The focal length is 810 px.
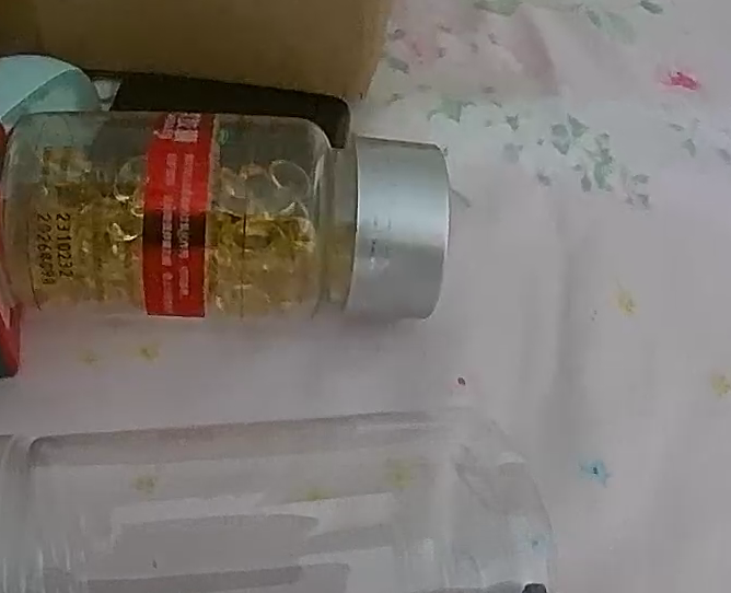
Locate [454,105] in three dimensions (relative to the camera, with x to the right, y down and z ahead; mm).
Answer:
(28, -58, 245)

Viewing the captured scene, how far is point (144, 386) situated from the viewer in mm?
169

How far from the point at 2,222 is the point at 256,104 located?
0.092 metres

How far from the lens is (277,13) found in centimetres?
20.8

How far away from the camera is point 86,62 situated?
22.4 centimetres

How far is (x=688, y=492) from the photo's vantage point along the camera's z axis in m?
0.172

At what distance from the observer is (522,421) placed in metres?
0.177

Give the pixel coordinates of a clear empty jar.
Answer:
(228, 557)

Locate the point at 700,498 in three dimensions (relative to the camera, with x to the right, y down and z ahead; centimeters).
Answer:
(7.8, 4.3, 17.2)

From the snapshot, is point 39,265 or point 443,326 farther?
point 443,326

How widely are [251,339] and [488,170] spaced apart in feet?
0.296

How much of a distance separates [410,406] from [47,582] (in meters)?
0.094

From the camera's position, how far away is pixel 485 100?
250mm

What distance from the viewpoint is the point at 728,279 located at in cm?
21.8

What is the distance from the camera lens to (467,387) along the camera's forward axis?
18.1cm

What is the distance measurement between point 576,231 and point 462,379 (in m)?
0.064

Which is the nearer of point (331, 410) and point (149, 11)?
point (331, 410)

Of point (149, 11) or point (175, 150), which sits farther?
point (149, 11)

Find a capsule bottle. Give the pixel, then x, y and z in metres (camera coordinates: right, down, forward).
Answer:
(217, 218), at (-0.028, -0.015, 0.152)
